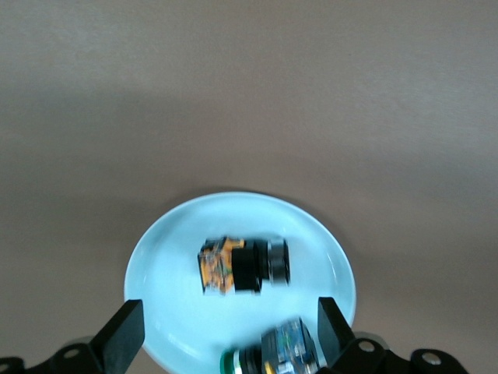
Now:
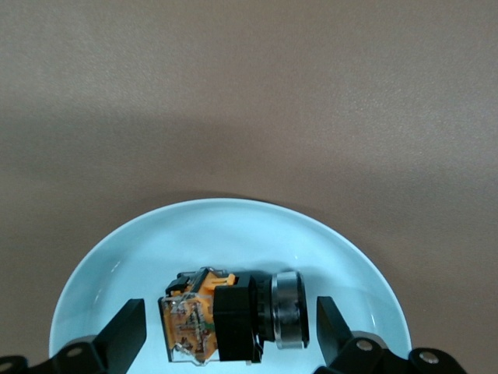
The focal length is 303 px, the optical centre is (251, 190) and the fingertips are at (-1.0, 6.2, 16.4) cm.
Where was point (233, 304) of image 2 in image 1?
[244, 257]
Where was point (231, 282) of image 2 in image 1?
[242, 245]
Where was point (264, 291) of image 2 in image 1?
[263, 251]
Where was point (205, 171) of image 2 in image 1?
[224, 172]
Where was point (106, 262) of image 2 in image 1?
[159, 233]
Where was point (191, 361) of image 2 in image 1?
[217, 294]
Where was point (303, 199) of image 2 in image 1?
[290, 191]
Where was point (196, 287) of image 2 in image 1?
[220, 248]
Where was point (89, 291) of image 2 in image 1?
[147, 252]
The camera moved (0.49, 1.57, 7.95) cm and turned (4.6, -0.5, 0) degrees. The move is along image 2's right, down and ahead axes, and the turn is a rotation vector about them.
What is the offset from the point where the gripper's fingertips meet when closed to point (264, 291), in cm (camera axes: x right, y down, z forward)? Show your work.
Match in image 1: (263, 251)
Lens distortion: small
With the camera's turn undone = (263, 251) rotated by (-4.6, 0.5, 0) degrees = (266, 277)
Disparity in y = 277 - 291 = -14 px
Pixels from centre = 277 - 190 = 87 px
Depth = (focal length * move down - pixels from centre * move ahead) / disparity = (303 * 1.57 - 87 * 7.95) / (-14) = (475.71 - 691.65) / (-14) = -215.94 / (-14) = 15.4 cm
Right of the camera = (x - centre x) * depth / focal length = (264 - 251) * 15.4 / 303 = 0.7 cm
Down from the camera = (y - centre y) * depth / focal length = (291 - 190) * 15.4 / 303 = 5.1 cm
From the fingertips = (right, down, depth) - fingertips = (0.7, 5.1, 15.4) - (-1.0, 6.2, 16.4) = (1.7, -1.1, -1.0) cm
Would the fingertips close on that exact spot? maybe
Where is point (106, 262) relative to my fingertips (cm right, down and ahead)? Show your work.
Match in image 1: (159, 233)
Lens distortion: small
With the camera's turn undone = (159, 233) rotated by (-4.6, 0.5, 0) degrees = (161, 258)
Disparity in x = 161 - 106 = 55 px
Pixels from centre = 161 - 251 = -90 px
Depth = (focal length * move right - pixels from centre * move ahead) / disparity = (303 * 0.49 - (-90) * 7.95) / 55 = (148.47 - (-715.5)) / 55 = 863.97 / 55 = 15.7 cm
Right of the camera = (x - centre x) * depth / focal length = (106 - 251) * 15.7 / 303 = -7.5 cm
Down from the camera = (y - centre y) * depth / focal length = (262 - 190) * 15.7 / 303 = 3.7 cm
From the fingertips = (right, down, depth) - fingertips = (-7.5, 3.7, 15.7) - (-1.0, 6.2, 16.4) = (-6.5, -2.5, -0.7) cm
Would the fingertips close on that exact spot? no
